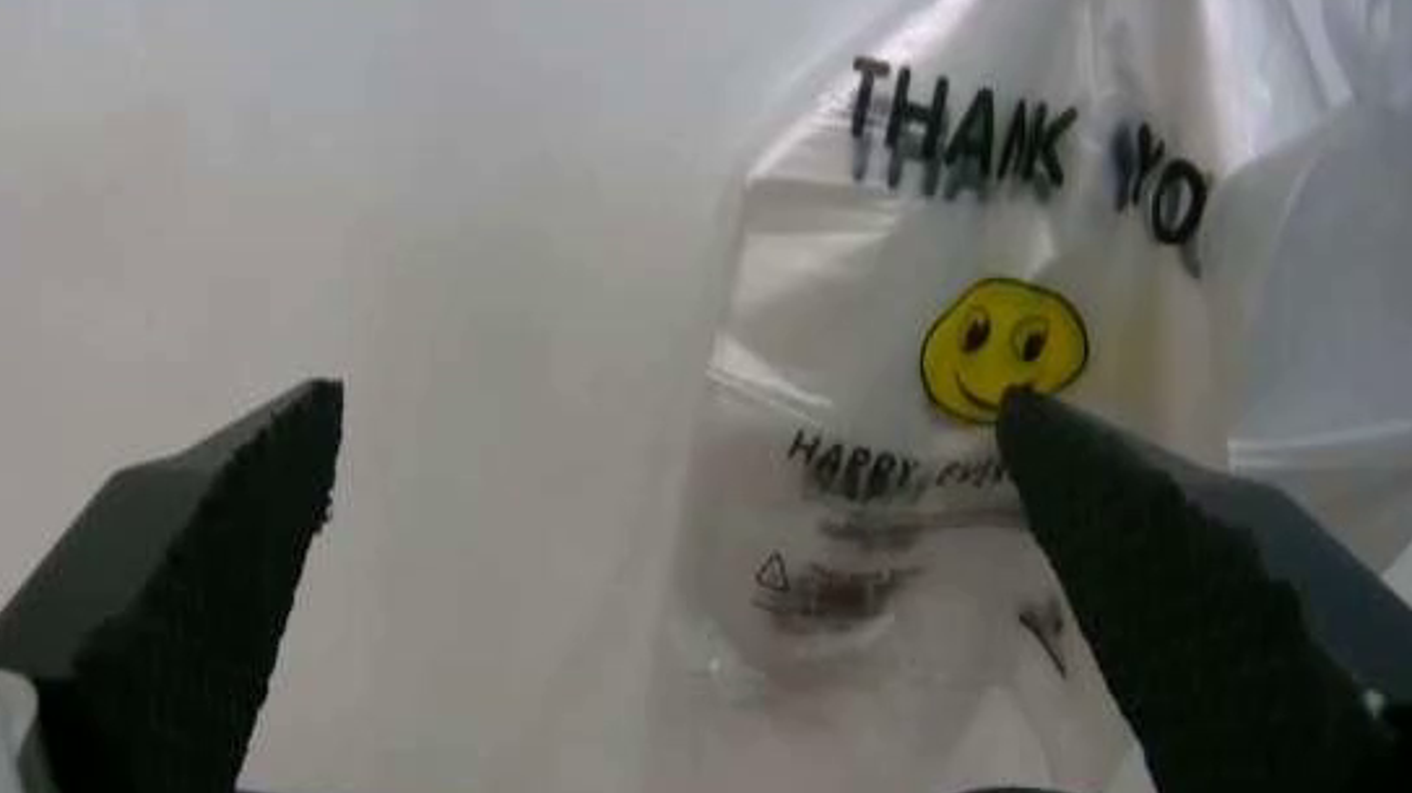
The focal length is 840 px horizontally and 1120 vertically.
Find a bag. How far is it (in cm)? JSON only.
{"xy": [981, 219], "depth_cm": 43.3}
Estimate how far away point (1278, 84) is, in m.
0.399
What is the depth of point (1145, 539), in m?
0.094
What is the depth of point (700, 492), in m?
0.473
